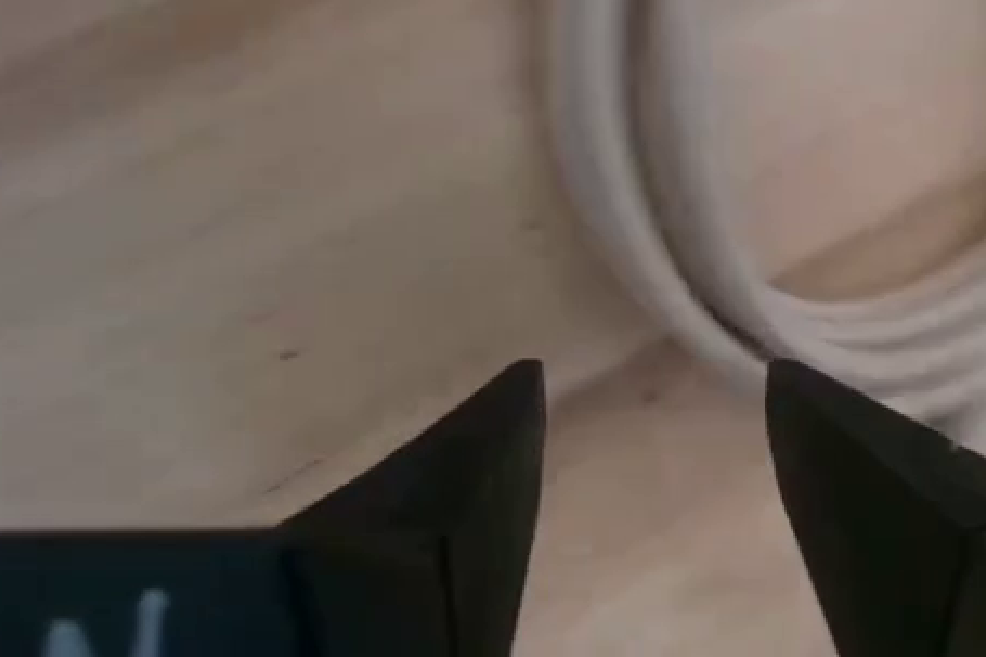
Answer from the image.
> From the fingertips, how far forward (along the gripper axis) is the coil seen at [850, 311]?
The coil seen at [850, 311] is 0.033 meters ahead.
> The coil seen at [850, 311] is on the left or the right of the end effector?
Easy: right.
